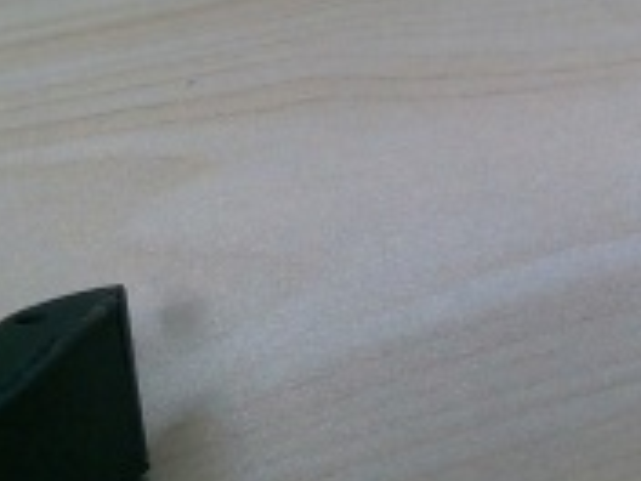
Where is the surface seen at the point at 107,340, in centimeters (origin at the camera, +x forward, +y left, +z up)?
(8.0, 2.0, -1.0)

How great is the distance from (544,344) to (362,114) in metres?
0.05

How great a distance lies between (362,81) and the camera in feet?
0.42

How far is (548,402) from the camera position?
0.10 meters

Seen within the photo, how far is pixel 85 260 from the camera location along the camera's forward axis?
4.68 inches

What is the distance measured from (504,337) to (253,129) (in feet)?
0.17

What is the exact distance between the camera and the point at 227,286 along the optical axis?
11.4cm

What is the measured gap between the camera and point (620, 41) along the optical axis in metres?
0.12

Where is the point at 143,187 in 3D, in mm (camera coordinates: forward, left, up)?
(123, 25, 8)

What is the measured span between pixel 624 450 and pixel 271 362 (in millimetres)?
48

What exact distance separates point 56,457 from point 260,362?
0.04 m

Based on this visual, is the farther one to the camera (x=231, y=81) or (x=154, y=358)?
(x=231, y=81)

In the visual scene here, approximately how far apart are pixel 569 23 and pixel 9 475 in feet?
0.35

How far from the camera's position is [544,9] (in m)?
0.13

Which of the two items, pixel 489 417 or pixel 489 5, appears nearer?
pixel 489 417

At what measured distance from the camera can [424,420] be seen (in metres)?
0.10

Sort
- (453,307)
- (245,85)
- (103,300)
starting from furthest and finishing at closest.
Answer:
(245,85)
(453,307)
(103,300)

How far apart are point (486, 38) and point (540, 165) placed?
1.04 inches

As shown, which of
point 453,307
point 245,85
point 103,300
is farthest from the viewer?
point 245,85

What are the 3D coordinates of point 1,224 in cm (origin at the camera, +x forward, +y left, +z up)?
(12.4, 4.6, 0.2)

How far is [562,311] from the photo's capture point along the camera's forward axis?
0.342 feet

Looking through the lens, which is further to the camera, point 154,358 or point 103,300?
point 154,358

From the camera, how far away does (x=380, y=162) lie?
120 mm
